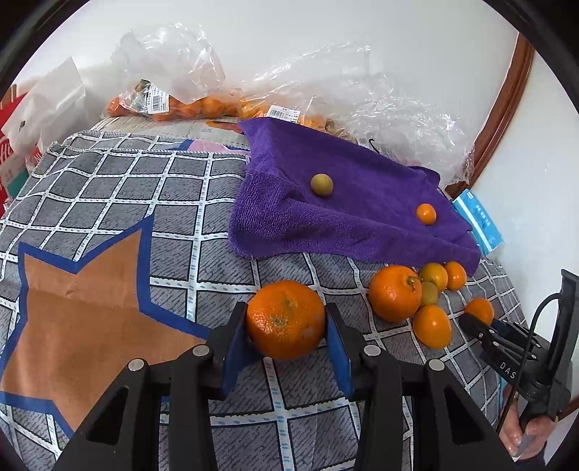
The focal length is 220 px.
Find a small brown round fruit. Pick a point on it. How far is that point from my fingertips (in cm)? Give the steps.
Where the fingertips would meet: at (285, 309), depth ≈ 13.1 cm
Small brown round fruit: at (322, 185), depth ≈ 21.6 cm
Forward = object depth - fingertip depth = 21.6 - 13.1 = 8.5 cm
Right of the fingertips ≈ 3.8 cm
Down from the fingertips ≈ -10.1 cm
Total distance = √(forward² + right² + down²) = √(8.5² + 3.8² + (-10.1)²) = 13.7 cm
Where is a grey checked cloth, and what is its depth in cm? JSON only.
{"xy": [286, 416], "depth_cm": 8.8}
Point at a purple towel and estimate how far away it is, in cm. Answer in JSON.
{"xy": [368, 221], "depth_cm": 16.4}
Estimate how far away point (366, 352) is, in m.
0.072
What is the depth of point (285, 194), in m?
0.138
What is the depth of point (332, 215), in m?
0.150
